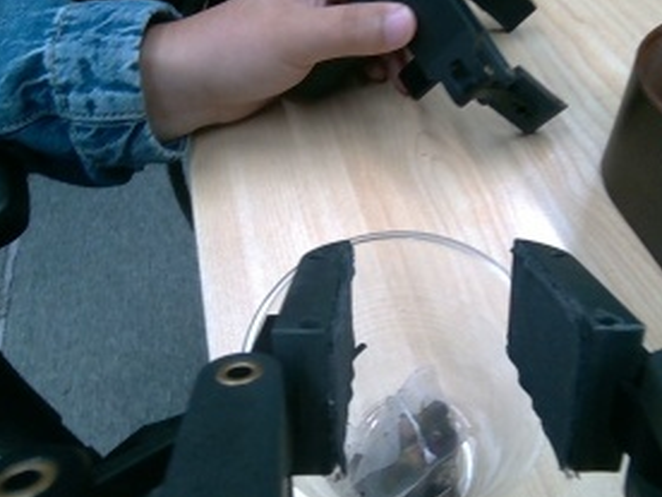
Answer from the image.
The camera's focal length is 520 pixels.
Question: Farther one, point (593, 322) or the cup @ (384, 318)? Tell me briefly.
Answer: The cup @ (384, 318), I'd say.

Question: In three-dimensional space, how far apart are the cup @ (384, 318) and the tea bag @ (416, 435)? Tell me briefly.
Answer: About 5 centimeters.

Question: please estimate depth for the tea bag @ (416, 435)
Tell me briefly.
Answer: It's 19 centimeters away.

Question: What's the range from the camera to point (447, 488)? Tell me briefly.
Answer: 18 centimeters from the camera.

